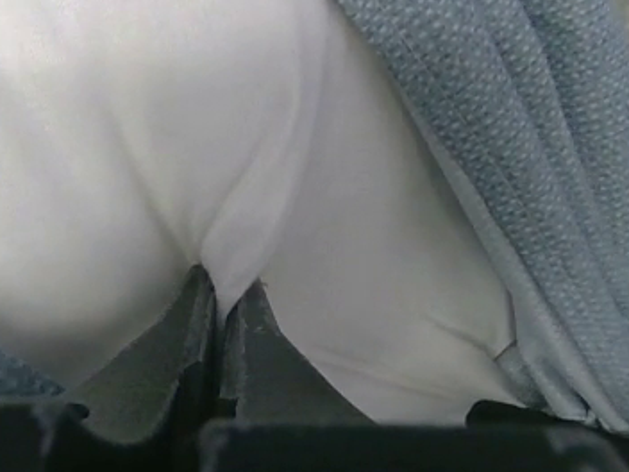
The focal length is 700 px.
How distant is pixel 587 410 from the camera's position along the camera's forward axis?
0.215 metres

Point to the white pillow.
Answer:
(45, 90)

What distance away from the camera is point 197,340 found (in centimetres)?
10.3

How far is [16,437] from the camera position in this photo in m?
0.034

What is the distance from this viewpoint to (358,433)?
0.035m

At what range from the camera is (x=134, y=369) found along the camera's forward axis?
0.091m

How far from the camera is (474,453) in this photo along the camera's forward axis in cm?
3.4
